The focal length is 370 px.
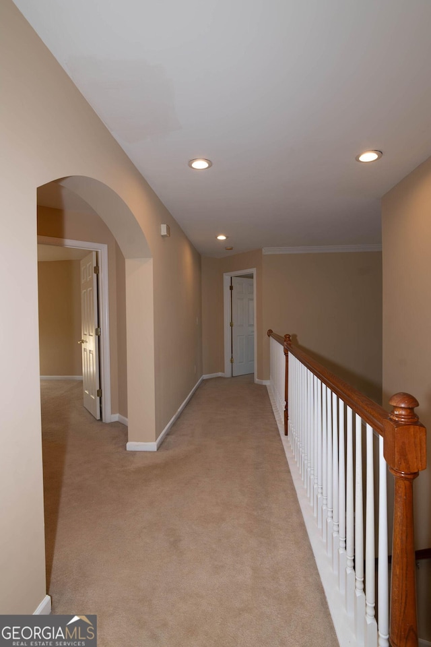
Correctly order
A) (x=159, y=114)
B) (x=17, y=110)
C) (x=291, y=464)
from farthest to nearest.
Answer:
(x=291, y=464)
(x=159, y=114)
(x=17, y=110)

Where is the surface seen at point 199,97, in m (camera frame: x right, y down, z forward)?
(-0.08, -1.19, 1.94)

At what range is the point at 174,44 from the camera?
5.11ft

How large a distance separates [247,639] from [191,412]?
327cm

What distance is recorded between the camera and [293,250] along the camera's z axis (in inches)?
248

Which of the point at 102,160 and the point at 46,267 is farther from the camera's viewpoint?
the point at 46,267

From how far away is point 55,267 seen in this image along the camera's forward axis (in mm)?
7434

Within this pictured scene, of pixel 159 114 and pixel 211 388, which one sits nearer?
pixel 159 114

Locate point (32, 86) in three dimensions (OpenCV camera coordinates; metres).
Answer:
(-0.72, -0.93, 1.44)

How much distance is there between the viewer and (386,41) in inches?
62.1

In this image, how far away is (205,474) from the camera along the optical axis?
111 inches

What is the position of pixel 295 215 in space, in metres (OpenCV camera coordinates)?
(0.94, -1.27, 4.31)

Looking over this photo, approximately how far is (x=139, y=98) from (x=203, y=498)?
2441 mm

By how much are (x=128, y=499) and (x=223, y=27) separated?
103 inches

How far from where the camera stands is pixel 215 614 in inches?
59.6

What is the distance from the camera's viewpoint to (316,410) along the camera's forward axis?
2.01 m

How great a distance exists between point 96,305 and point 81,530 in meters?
2.65

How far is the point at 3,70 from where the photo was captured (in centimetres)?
126

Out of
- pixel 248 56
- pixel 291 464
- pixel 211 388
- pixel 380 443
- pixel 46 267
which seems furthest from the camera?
pixel 46 267

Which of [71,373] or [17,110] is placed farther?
[71,373]

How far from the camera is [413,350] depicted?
121 inches

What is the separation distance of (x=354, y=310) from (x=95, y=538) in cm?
545

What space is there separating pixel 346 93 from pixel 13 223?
1.76m
